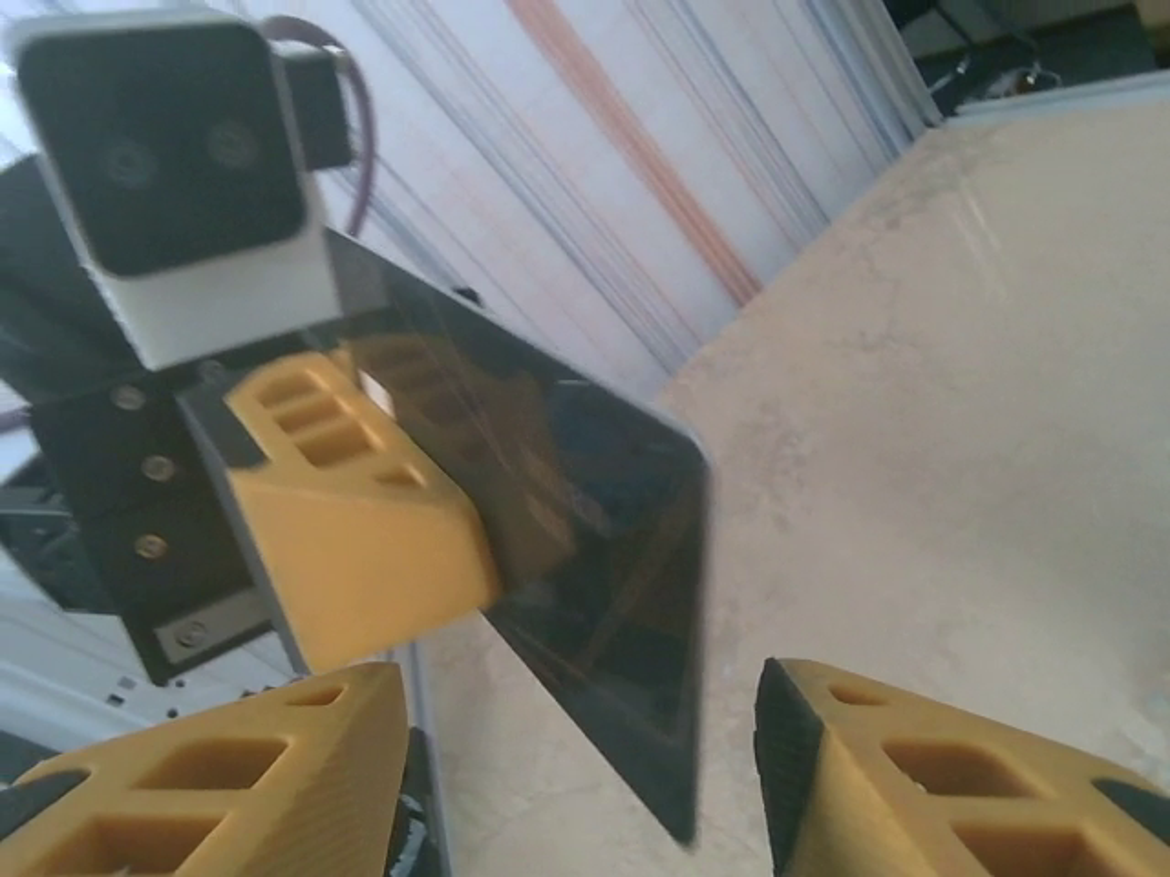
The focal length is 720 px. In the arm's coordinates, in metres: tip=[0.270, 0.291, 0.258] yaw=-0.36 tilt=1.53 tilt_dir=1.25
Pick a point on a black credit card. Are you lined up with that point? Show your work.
Black credit card: pixel (587, 485)
Spot straight below the gripper: (586, 693)
Offset right in the image ≈ 0.023 m
Offset up in the image ≈ -0.006 m, ignoring height (the point only appears above the landing spot because of the viewpoint)
Image right, in the arm's axes = (cos(yaw), sin(yaw)) = (cos(-0.36), sin(-0.36)) = (0.936, -0.352)
Image up, in the arm's axes = (-sin(yaw), cos(yaw)) = (0.352, 0.936)
Move = offset right × image right + offset up × image up = 0.023 × (0.936, -0.352) + (-0.006) × (0.352, 0.936) = (0.019, -0.014) m
Target = tip + move = (0.270, 0.291) + (0.019, -0.014) = (0.289, 0.277) m
Length of the move = √(0.019² + (-0.014)²) = 0.024 m
Lined up (within 0.02 m)? 0.024 ≥ 0.02, so no
